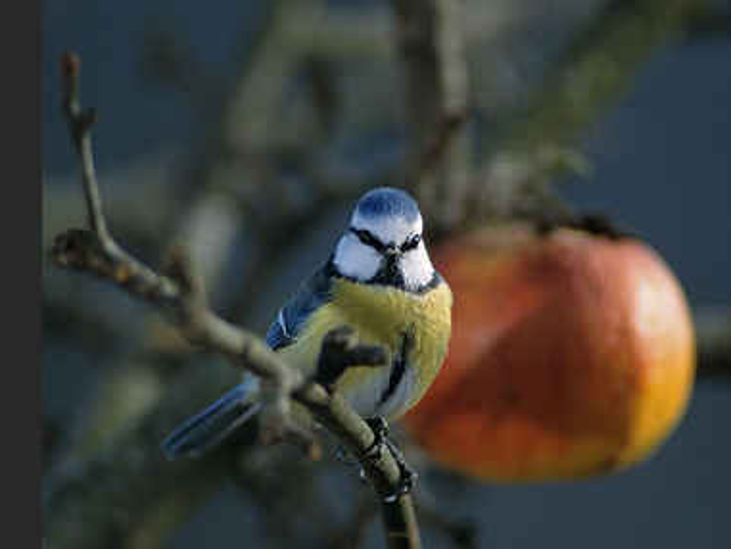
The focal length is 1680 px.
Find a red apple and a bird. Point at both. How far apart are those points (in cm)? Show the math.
Red apple: pixel (555, 356), depth ≈ 52.4 cm
Bird: pixel (371, 310), depth ≈ 38.1 cm
Gap in the image plane ≈ 5.5 cm
Depth gap = 52.4 - 38.1 = 14.3 cm
Distance = √(gap in the image plane² + depth gap²) = √(5.5² + 14.3²) = 15.3 cm
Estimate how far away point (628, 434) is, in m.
0.538
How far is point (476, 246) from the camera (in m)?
0.564
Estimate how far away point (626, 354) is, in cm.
52.2
